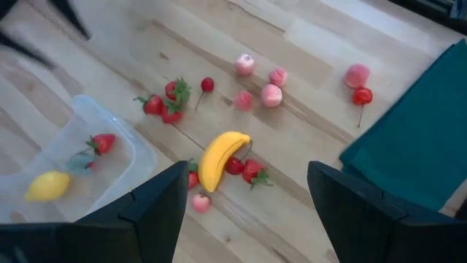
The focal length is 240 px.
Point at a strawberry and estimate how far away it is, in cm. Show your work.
Position in the image: (101, 142)
Endpoints: (96, 135), (110, 149)
Apparent size = sqrt((110 - 96)^2 + (149 - 135)^2) = 20 px
Physical size: about 3.1 cm
Depth = focal length * physical size / apparent size = 240 * 3.1 / 20 = 37.2 cm
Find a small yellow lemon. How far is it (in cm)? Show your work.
Position in the image: (49, 185)
Endpoints: (47, 172), (47, 201)
Apparent size = 201 - 172 = 29 px
Physical size: about 4.6 cm
Depth = focal length * physical size / apparent size = 240 * 4.6 / 29 = 38.1 cm
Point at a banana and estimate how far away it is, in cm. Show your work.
Position in the image: (230, 139)
Endpoints: (201, 183), (237, 132)
Apparent size = sqrt((237 - 201)^2 + (183 - 132)^2) = 62 px
Physical size: about 8.7 cm
Depth = focal length * physical size / apparent size = 240 * 8.7 / 62 = 33.7 cm
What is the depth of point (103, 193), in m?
0.380
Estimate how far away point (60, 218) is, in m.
0.382
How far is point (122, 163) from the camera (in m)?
0.384
